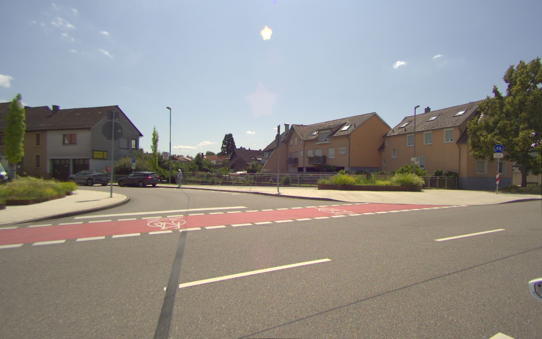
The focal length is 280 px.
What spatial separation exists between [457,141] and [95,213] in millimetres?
33480

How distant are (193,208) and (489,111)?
27.7 meters

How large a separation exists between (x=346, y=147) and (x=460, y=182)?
14.9 m

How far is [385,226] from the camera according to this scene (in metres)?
7.33

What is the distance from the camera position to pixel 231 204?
11.5 m

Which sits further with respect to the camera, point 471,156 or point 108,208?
point 471,156

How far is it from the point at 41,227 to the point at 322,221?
7.18 metres

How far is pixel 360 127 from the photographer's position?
40535 mm

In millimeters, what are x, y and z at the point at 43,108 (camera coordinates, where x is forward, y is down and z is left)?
(42099, -9208, 34841)

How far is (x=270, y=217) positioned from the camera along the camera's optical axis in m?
8.71

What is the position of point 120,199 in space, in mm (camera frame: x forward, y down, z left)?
(12058, 1170, 6630)

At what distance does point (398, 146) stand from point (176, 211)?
35.2 meters

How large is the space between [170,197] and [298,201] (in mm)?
6511

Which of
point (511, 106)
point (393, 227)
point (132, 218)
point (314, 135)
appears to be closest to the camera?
point (393, 227)

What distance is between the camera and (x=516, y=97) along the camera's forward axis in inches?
900

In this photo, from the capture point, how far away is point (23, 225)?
707 cm

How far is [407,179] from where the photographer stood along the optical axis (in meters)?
18.9

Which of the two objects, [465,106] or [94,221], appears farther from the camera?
[465,106]

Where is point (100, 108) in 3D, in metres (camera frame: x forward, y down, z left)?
(36.53, -7.93, 22.62)

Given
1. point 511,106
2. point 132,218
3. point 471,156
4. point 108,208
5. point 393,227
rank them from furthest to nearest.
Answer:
point 471,156
point 511,106
point 108,208
point 132,218
point 393,227

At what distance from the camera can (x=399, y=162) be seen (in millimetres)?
37649

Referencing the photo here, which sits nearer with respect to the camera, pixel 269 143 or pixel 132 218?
pixel 132 218

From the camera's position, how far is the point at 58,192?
530 inches
